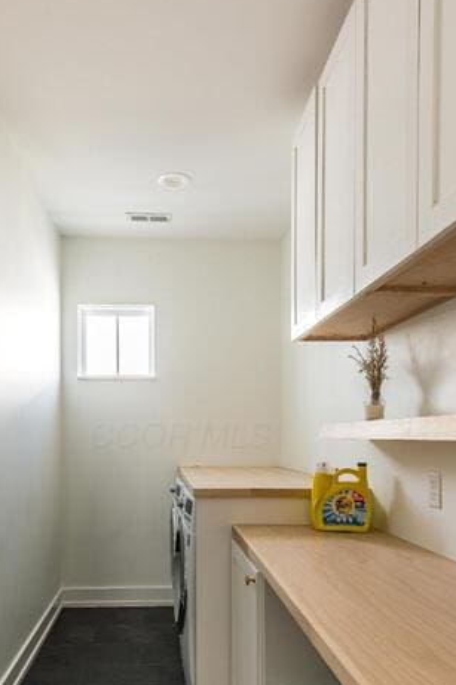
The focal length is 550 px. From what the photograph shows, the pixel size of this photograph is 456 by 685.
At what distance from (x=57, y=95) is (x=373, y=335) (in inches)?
64.4

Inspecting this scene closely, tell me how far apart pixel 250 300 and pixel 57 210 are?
149 cm

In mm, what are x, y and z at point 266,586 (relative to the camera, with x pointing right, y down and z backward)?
(120, 767, -1642)

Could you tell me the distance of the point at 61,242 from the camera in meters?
4.06

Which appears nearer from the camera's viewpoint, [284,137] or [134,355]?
[284,137]

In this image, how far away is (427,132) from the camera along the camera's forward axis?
1281 millimetres

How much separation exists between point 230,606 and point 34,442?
1514 mm

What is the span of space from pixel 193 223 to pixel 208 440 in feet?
4.97

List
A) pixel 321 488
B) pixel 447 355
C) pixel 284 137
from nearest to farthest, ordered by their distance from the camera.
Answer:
pixel 447 355 → pixel 321 488 → pixel 284 137

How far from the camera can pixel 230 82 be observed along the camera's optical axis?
7.97 feet

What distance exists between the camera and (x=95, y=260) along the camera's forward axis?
409 centimetres

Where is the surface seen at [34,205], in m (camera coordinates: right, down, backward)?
(-1.12, -0.75, -3.25)

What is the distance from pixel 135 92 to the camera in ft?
8.06

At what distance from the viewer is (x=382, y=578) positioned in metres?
1.43

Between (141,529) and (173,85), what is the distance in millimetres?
2770

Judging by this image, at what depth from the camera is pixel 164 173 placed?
3.20 m

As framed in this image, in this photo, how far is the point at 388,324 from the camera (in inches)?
85.2

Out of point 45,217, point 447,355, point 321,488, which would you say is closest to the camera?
point 447,355

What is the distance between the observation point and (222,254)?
13.9 feet

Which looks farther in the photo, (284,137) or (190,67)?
(284,137)

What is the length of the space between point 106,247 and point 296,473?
2113 millimetres

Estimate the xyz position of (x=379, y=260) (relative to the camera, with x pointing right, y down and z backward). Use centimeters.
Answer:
(38, -19, -151)
